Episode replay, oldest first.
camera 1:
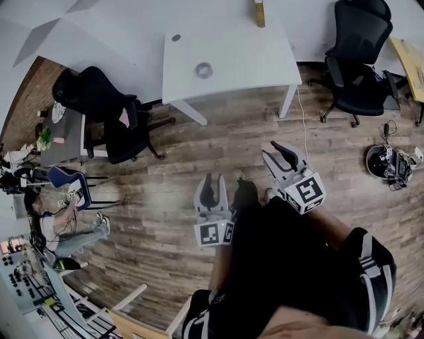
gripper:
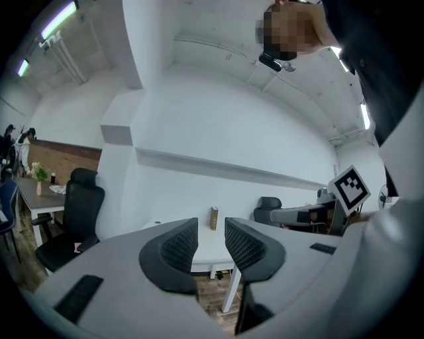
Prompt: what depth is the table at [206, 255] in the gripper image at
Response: 53.2 cm

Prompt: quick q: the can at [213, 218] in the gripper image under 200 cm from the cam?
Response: Yes

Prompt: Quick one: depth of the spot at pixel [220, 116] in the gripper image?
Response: 116.2 cm

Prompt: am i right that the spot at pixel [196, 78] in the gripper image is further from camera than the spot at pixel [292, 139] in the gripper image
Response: No

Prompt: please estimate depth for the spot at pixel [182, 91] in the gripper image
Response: 109.3 cm

